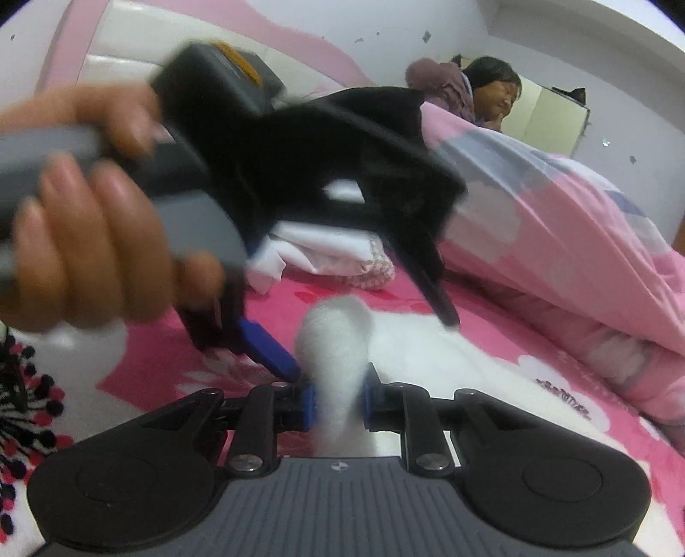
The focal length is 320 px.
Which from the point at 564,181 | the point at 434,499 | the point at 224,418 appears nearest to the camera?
the point at 434,499

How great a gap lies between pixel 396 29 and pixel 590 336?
1786 mm

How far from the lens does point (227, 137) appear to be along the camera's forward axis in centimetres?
9.8

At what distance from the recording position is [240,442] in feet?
0.205

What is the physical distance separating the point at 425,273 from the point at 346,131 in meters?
0.063

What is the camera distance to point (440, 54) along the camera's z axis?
5.536 feet

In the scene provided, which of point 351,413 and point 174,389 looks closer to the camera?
point 351,413

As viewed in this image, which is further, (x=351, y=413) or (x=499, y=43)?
(x=499, y=43)

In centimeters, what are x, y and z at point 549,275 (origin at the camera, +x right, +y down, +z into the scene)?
(31.0, -2.7, 40.4)

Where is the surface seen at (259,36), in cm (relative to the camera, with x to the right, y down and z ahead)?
(-28.7, -89.6, 81.3)

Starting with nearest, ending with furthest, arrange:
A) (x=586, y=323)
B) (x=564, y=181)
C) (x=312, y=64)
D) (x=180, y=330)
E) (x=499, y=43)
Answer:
(x=180, y=330) < (x=564, y=181) < (x=586, y=323) < (x=312, y=64) < (x=499, y=43)

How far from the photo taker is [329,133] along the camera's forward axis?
97mm

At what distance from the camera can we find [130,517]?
0.108 feet

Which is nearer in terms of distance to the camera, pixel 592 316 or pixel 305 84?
pixel 592 316

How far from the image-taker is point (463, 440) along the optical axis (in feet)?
0.241

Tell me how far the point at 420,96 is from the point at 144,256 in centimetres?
51.8

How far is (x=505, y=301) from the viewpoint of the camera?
0.536m

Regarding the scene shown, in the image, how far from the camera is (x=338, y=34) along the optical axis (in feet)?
3.607

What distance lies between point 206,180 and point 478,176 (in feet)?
1.366

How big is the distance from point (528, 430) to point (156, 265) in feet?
0.340

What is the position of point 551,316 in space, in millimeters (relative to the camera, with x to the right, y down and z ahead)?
(376, 40, 486)

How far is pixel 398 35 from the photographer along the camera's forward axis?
1.347 m

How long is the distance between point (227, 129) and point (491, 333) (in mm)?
438
